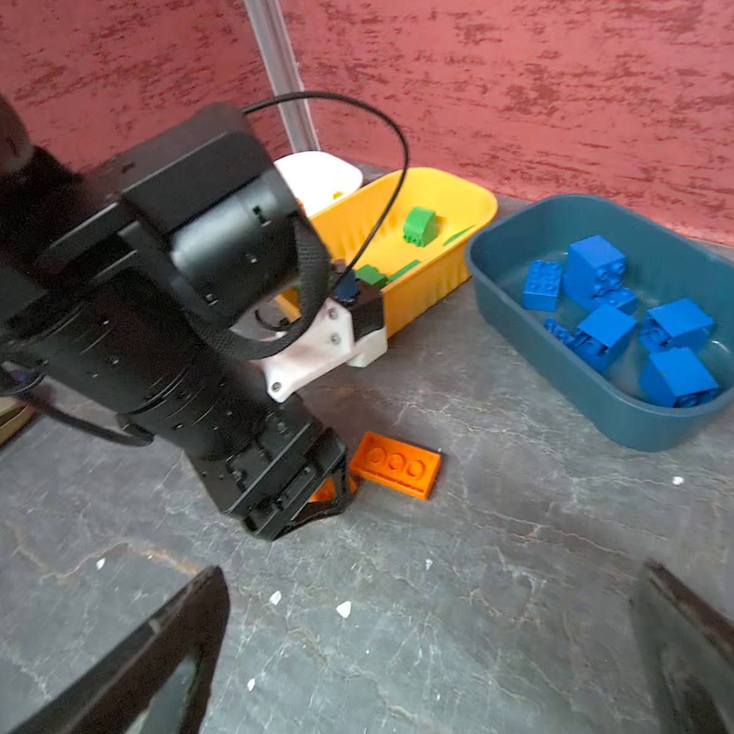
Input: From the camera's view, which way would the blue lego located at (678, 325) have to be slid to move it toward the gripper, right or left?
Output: left
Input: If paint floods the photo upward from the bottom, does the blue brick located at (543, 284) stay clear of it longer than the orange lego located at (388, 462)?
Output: yes
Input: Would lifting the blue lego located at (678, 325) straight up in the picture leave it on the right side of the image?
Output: yes
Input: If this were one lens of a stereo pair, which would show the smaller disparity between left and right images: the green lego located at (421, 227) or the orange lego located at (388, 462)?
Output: the green lego
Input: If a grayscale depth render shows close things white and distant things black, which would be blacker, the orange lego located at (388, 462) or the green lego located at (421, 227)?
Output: the green lego
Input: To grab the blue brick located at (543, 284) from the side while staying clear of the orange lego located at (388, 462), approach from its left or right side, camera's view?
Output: right
